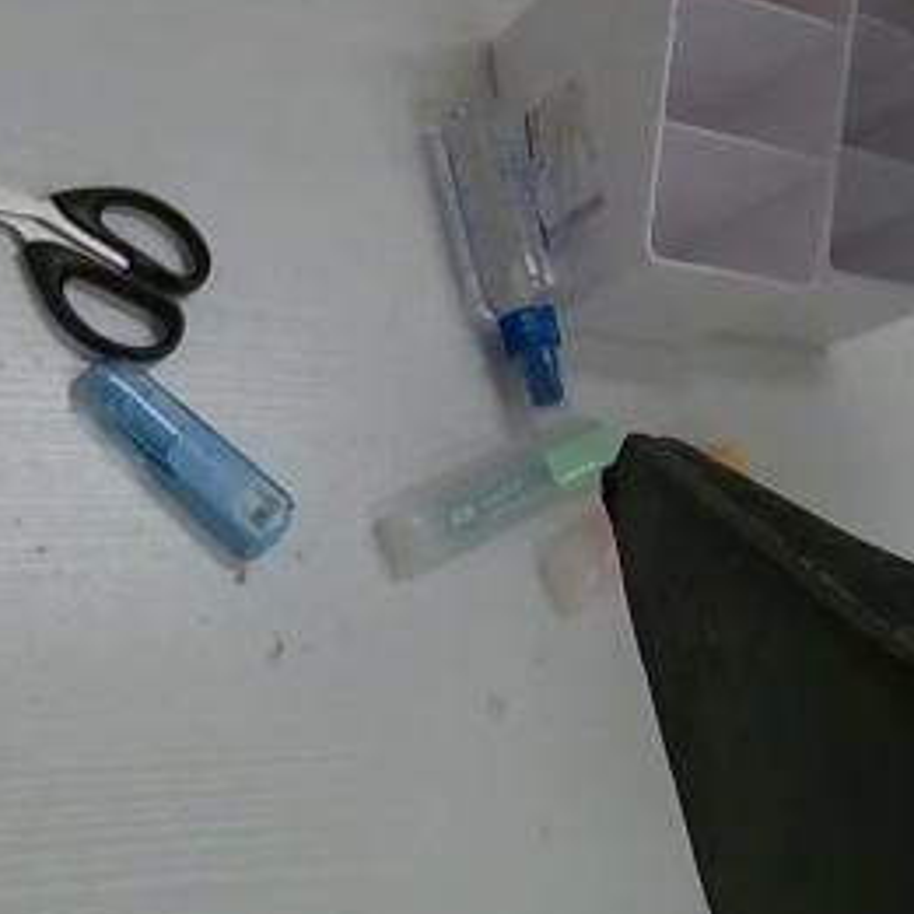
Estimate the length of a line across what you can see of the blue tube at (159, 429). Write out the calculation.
True size ≈ 8.6 cm
Endpoints: (92, 362), (276, 545)
Size in pixels = √((276 − 92)² + (545 − 362)²) = 260 px
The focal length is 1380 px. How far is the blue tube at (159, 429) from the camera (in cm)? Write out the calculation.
Depth = focal length × true size ÷ size in pixels = 1380 × 8.6 ÷ 260 = 45.6 cm
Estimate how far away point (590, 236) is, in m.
0.53
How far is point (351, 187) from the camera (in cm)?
54.7
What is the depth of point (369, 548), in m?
0.49
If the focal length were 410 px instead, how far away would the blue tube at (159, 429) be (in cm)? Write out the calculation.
Depth = focal length × true size ÷ size in pixels = 410 × 8.6 ÷ 260 = 13.6 cm
